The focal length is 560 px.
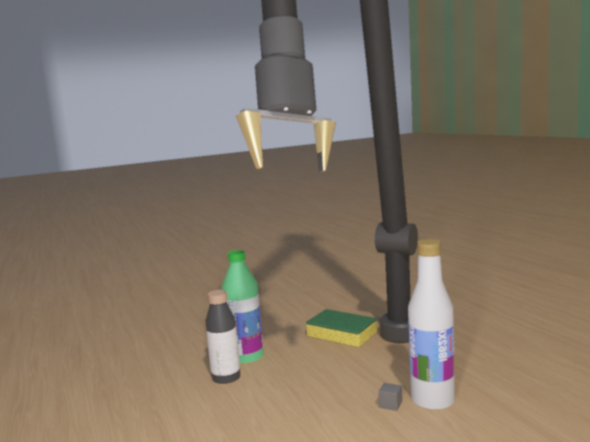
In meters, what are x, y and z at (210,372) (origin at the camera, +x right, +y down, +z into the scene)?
(-0.141, 0.253, 0.929)

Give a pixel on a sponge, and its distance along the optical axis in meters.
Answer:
(342, 327), 1.001 meters

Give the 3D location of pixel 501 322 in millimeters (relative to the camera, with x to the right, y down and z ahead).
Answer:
(381, 189, 1046)

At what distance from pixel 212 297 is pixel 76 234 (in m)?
1.44

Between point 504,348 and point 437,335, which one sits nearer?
point 437,335

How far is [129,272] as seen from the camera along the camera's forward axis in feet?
5.11

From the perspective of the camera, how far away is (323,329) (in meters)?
1.02

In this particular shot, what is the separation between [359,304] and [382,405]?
16.18 inches

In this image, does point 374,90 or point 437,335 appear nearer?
point 437,335

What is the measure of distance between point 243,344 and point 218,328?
0.10 m

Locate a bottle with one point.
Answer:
(244, 307)

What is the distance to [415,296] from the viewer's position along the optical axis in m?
0.77

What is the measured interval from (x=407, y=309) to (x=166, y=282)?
695mm

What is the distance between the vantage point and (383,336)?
1002mm

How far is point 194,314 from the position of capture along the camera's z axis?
1198mm

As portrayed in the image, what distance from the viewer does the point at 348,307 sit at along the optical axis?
1178 mm

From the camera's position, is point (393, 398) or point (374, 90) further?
point (374, 90)

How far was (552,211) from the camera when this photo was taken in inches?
75.38

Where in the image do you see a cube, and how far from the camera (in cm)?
(390, 396), 77.8 cm

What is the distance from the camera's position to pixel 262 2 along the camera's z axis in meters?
0.67
